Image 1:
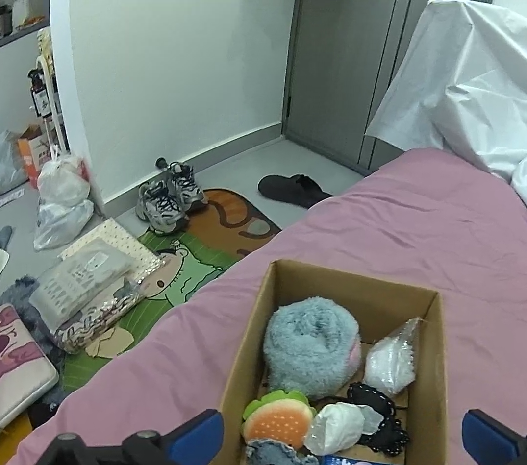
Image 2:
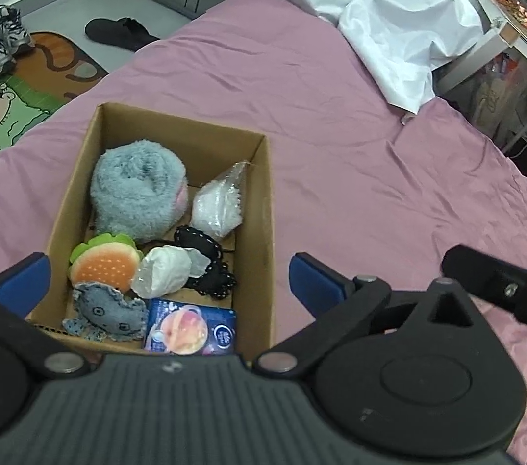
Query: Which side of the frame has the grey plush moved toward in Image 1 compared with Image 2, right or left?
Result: right
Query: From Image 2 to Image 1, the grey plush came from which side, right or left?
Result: left
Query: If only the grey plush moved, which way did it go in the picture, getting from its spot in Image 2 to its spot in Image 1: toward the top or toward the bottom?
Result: toward the bottom
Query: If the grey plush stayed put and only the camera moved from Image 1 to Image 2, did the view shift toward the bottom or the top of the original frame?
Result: the bottom
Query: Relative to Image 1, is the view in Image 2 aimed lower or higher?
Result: lower
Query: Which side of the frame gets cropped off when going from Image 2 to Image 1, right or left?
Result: right
